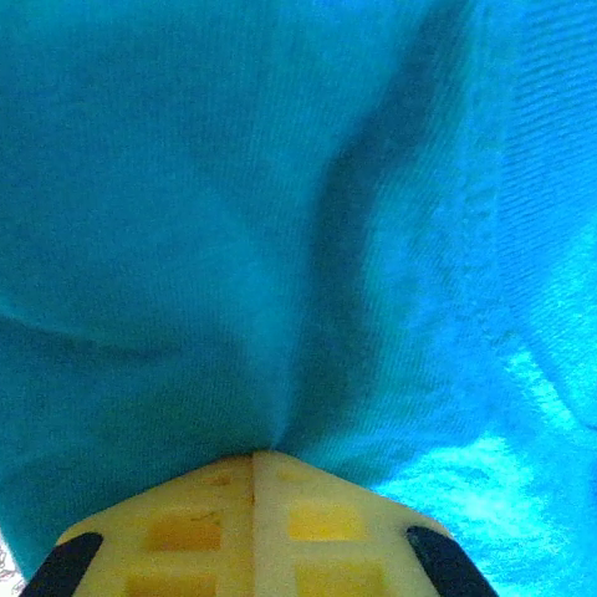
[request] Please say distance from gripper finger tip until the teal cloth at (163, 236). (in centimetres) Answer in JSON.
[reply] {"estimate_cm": 5.2}
